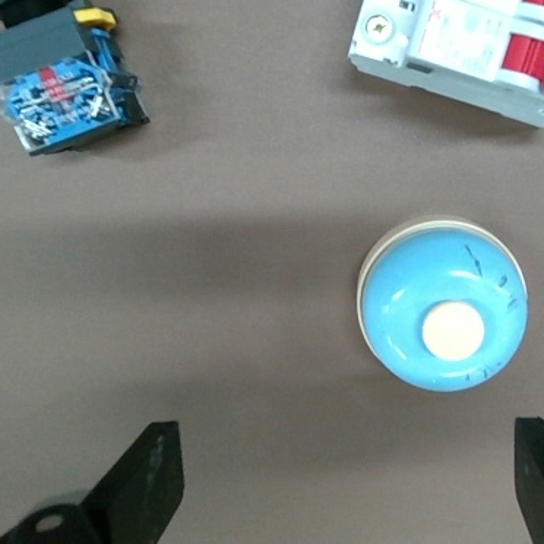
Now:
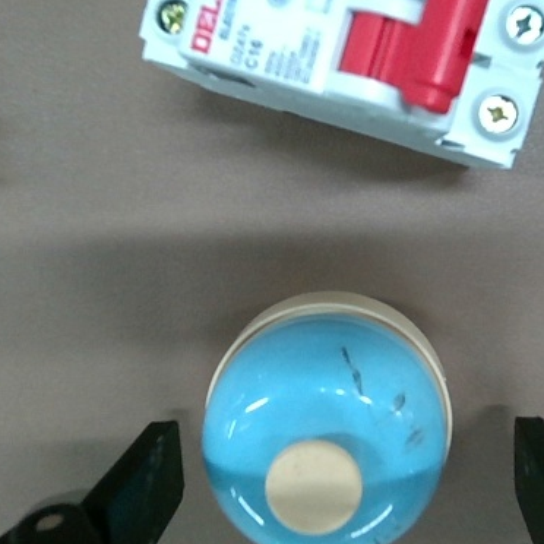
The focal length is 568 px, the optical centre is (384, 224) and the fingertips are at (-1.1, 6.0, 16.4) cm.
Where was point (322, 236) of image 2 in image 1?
[436, 175]
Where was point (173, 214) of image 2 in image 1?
[329, 158]
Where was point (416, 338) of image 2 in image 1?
[504, 246]
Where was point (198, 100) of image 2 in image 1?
[348, 77]
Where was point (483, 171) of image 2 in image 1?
out of view
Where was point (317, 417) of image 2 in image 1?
[452, 288]
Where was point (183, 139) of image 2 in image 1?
[337, 105]
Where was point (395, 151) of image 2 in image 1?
[488, 115]
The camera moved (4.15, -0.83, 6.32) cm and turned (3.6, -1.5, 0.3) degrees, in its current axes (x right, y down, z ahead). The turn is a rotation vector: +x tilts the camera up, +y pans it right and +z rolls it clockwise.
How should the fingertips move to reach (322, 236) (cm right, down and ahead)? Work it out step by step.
Same point in image 1: (436, 175)
Lens distortion: small
Corrected for the turn = (436, 175) rotated by (-3.6, 1.5, -0.3) degrees = (451, 210)
Parallax in x = 451 - 322 = 129 px
Pixels from centre = 451 - 384 = 67 px
Depth = (focal length * move right - pixels from centre * move ahead) / parallax = (568 * 4.15 - 67 * 6.32) / 129 = (2357.2 - 423.44) / 129 = 1933.76 / 129 = 15.0 cm
Right of the camera = (x - centre x) * depth / focal length = (322 - 384) * 15.0 / 568 = -1.6 cm
Down from the camera = (y - centre y) * depth / focal length = (236 - 224) * 15.0 / 568 = 0.3 cm
Offset = (right, down, depth) - fingertips = (-1.6, 0.3, 15.0) - (-1.1, 6.0, 16.4) = (-0.5, -5.7, -1.4) cm
Is that point where the fingertips would close? no
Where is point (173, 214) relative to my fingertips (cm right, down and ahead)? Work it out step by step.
Same point in image 1: (329, 158)
Lens distortion: small
Corrected for the turn = (329, 158) rotated by (-3.6, 1.5, -0.3) degrees = (344, 194)
Parallax in x = 344 - 173 = 171 px
Pixels from centre = 344 - 384 = -40 px
Depth = (focal length * move right - pixels from centre * move ahead) / parallax = (568 * 4.15 - (-40) * 6.32) / 171 = (2357.2 - (-252.8)) / 171 = 2610 / 171 = 15.3 cm
Right of the camera = (x - centre x) * depth / focal length = (173 - 384) * 15.3 / 568 = -5.7 cm
Down from the camera = (y - centre y) * depth / focal length = (214 - 224) * 15.3 / 568 = -0.3 cm
Offset = (right, down, depth) - fingertips = (-5.7, -0.3, 15.3) - (-1.1, 6.0, 16.4) = (-4.6, -6.3, -1.1) cm
Is that point where the fingertips would close? no
